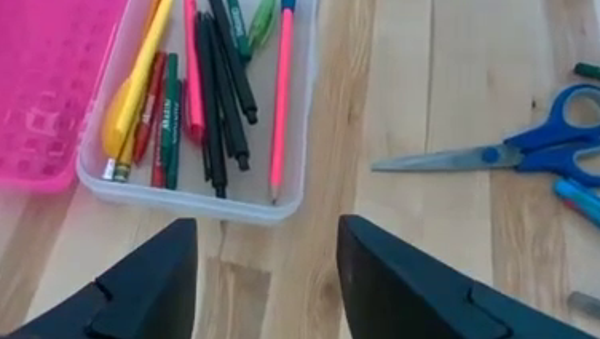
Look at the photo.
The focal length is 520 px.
the spot at (149, 93) z-depth - 13.3 in
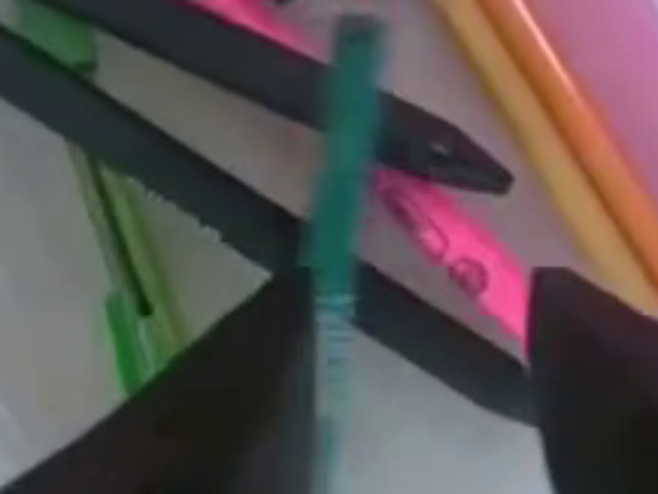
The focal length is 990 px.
the spot at (307, 16) z-depth - 6.3 in
